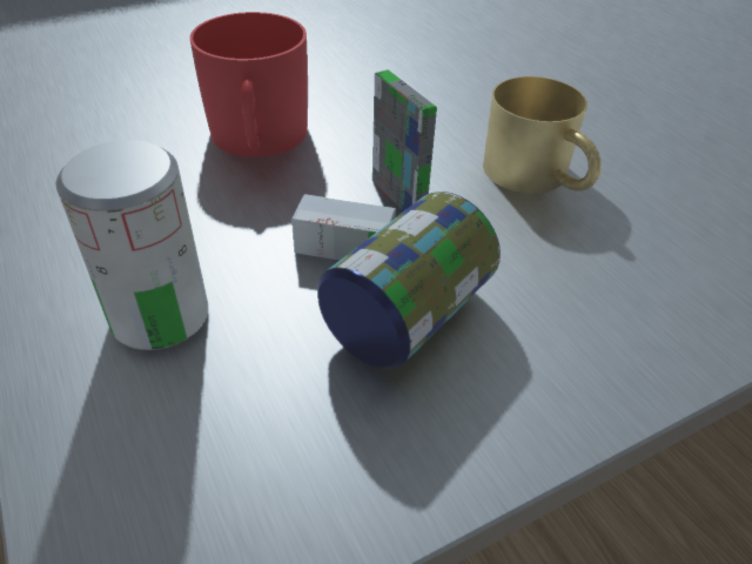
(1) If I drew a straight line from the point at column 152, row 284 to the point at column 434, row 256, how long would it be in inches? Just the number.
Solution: 6.7
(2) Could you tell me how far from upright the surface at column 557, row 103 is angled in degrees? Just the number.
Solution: 1
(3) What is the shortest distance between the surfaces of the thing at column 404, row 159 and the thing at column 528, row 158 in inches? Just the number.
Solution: 3.1
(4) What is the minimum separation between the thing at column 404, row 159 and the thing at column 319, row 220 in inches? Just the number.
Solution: 1.1
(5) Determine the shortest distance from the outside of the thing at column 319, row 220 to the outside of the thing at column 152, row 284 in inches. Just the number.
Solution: 3.0
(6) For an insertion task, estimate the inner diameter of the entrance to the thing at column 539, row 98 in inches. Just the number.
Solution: 3.0
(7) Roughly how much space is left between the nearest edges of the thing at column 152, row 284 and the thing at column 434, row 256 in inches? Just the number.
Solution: 3.0
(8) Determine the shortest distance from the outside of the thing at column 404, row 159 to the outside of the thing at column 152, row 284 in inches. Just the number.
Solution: 6.9
